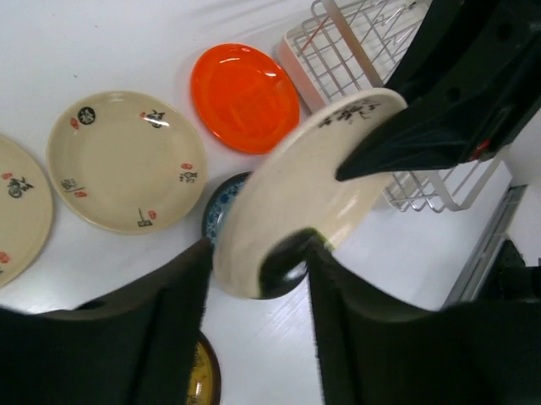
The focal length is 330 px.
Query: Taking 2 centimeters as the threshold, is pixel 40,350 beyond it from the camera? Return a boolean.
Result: true
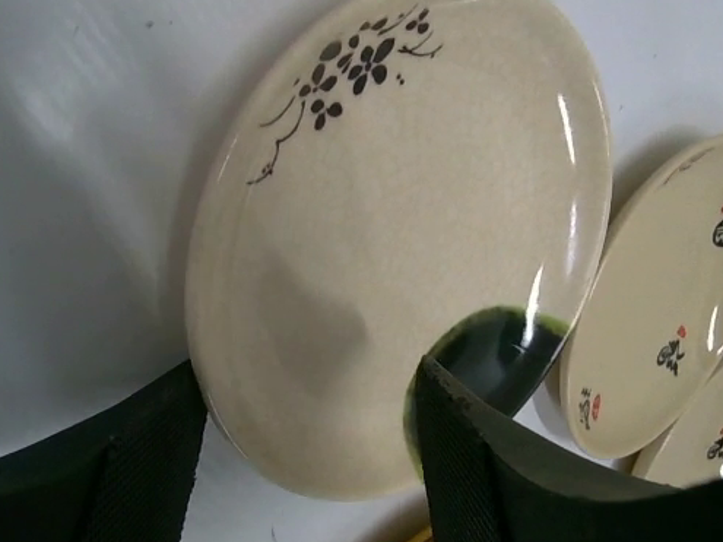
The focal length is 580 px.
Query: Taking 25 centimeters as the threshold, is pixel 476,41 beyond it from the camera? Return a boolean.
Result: false
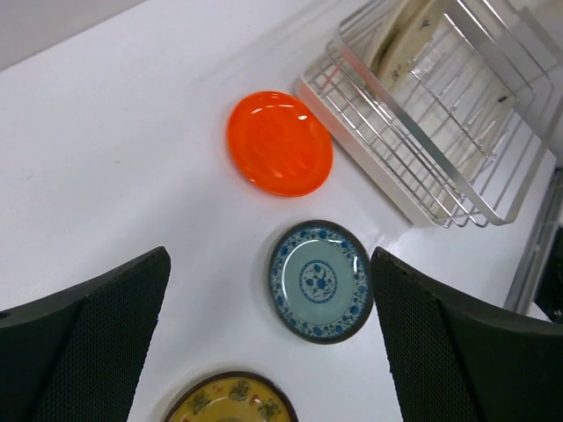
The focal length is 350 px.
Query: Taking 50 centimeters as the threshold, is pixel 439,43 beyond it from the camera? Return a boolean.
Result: true
